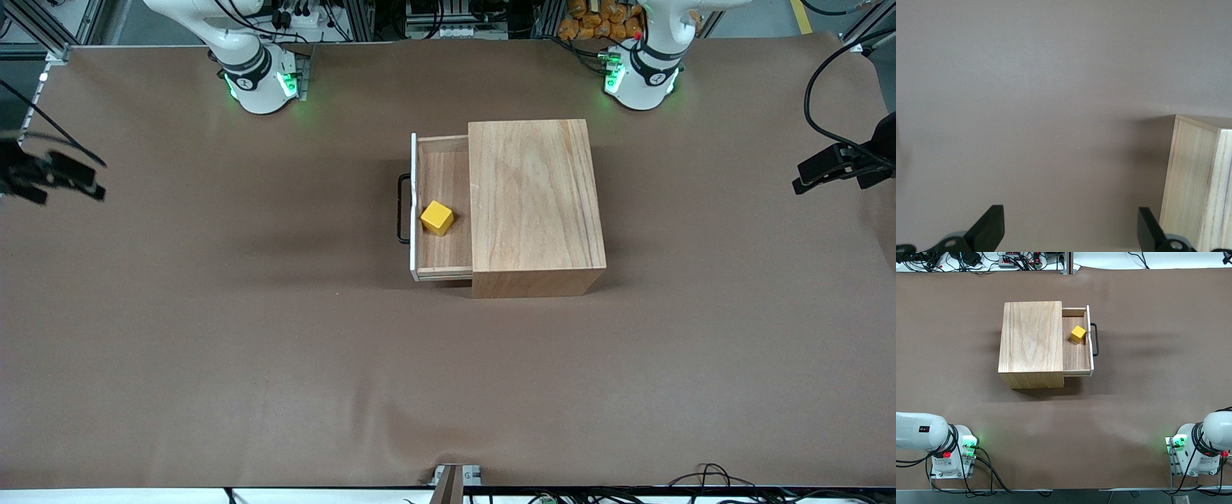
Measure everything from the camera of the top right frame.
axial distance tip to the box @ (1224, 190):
25.3 centimetres
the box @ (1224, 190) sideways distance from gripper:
right 27.0 centimetres
